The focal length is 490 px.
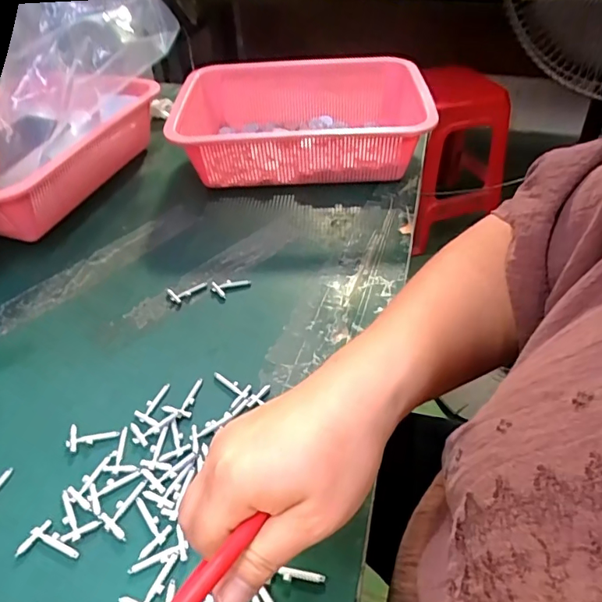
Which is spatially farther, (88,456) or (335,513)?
(88,456)

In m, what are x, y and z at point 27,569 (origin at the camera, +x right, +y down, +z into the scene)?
(-0.165, 0.162, 0.298)

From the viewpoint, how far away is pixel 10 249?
1.759ft

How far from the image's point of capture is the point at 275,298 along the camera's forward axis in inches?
18.10

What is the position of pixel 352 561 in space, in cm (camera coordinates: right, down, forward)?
(3.0, 15.5, 29.3)

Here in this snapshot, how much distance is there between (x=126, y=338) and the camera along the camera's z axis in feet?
1.425

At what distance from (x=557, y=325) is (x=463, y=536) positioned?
106mm

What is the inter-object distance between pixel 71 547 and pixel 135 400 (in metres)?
0.108

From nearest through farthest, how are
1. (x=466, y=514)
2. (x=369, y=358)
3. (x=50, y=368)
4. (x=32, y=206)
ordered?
(x=466, y=514)
(x=369, y=358)
(x=50, y=368)
(x=32, y=206)

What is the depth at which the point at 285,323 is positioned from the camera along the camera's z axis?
0.440 metres

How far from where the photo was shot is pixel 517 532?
0.583 feet

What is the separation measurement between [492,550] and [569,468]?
4.4cm

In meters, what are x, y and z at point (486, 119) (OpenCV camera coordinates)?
(0.572, -0.560, 1.522)

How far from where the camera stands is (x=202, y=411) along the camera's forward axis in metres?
0.370

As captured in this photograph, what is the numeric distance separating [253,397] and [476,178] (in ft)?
5.218

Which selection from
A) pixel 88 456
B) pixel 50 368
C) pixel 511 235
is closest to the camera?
pixel 511 235

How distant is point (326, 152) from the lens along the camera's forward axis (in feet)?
1.751

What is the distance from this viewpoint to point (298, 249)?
50.6 cm

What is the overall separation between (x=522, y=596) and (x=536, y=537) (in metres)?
0.019

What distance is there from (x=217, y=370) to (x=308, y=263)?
15.1 centimetres

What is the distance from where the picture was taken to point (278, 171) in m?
0.560

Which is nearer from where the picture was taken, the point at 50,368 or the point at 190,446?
the point at 190,446

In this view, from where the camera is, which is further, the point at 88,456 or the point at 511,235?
the point at 88,456
